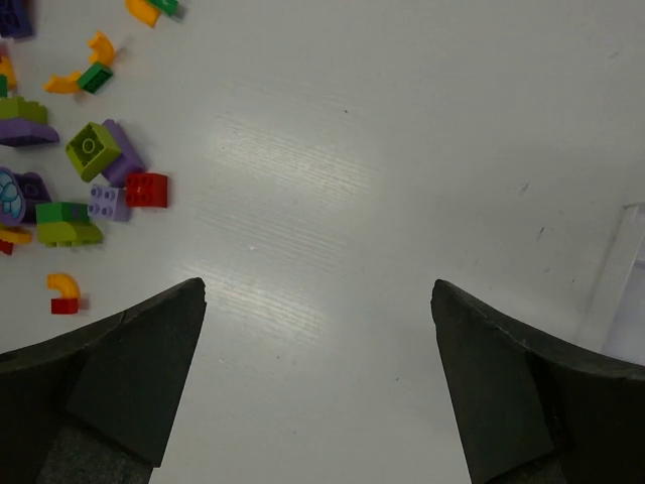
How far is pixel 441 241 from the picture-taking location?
12.56 inches

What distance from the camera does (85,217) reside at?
15.66 inches

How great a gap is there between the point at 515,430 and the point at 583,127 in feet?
0.946

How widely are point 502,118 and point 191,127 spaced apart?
27.4cm

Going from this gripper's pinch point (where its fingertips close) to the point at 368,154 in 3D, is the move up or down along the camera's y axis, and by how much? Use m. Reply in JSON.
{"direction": "up", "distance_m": 0.090}

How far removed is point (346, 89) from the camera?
1.110ft

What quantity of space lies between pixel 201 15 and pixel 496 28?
0.871ft

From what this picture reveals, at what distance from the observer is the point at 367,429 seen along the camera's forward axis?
0.334 m

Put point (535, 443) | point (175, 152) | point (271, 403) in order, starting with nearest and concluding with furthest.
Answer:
point (535, 443), point (271, 403), point (175, 152)

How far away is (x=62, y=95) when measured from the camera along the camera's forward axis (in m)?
0.412

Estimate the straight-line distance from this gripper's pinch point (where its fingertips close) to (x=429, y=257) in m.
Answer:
0.192

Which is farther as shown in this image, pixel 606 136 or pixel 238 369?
pixel 238 369

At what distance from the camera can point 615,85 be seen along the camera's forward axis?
0.289 meters

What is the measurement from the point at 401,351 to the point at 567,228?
16.0 centimetres

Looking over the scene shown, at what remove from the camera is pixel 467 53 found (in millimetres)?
314

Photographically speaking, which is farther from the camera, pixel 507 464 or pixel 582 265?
pixel 582 265

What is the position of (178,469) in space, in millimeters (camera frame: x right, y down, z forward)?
(-146, 222, 379)

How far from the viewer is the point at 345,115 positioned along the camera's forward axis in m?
0.338

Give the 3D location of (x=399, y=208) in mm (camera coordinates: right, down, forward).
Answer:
(57, -26, 327)

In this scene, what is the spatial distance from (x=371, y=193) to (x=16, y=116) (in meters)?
0.360

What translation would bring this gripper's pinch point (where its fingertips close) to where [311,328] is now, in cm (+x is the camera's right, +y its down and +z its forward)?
(-1.1, 5.8, 19.6)

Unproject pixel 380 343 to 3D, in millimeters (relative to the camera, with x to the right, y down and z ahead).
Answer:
(42, 86, 331)

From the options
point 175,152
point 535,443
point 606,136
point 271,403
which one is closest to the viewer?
point 535,443

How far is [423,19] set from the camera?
0.323 metres

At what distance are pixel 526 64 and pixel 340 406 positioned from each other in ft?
1.037

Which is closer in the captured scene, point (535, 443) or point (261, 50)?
point (535, 443)

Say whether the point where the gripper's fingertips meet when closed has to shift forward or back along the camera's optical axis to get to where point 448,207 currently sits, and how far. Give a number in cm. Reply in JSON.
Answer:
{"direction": "forward", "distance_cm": 16.8}
